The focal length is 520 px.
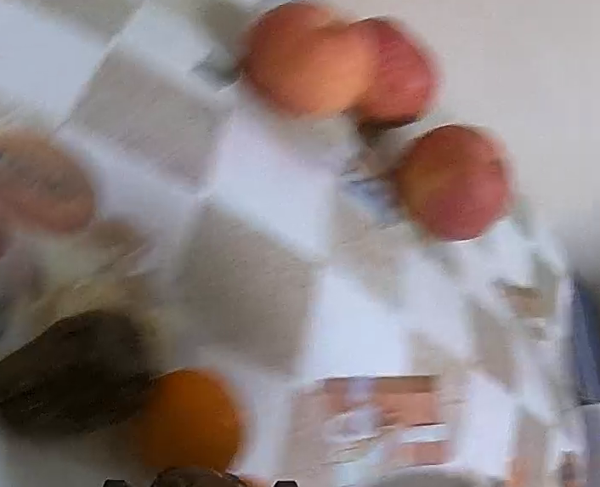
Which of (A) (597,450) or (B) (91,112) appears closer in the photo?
(B) (91,112)

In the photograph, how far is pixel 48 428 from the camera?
0.134 meters

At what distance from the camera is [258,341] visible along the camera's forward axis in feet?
0.705

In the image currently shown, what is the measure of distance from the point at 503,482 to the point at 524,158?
31.6cm

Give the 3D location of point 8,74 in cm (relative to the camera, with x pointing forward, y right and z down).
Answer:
(18.6, -11.5, -7.7)

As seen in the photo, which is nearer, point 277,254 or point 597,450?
point 277,254

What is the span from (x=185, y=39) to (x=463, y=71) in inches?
10.30

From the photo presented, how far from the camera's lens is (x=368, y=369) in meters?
0.251

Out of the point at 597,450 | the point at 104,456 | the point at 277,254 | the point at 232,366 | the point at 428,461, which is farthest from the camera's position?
the point at 597,450

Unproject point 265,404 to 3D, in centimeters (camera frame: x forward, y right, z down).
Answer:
(20.6, -1.3, 6.5)

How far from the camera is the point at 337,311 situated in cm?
25.1

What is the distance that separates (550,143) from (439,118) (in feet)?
0.414

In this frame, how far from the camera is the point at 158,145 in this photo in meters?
0.220

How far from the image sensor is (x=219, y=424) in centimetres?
15.5

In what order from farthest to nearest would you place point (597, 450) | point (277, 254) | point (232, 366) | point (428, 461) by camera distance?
point (597, 450), point (428, 461), point (277, 254), point (232, 366)

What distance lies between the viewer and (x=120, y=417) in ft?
0.480

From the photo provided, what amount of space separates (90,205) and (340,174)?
158 millimetres

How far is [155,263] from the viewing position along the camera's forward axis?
0.197 m

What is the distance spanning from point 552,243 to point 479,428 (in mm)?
295

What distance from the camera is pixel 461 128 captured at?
0.328 m

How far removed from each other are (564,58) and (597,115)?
0.237ft

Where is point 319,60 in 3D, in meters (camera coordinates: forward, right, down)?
(0.263, 0.014, -0.096)

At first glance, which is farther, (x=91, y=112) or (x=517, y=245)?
(x=517, y=245)
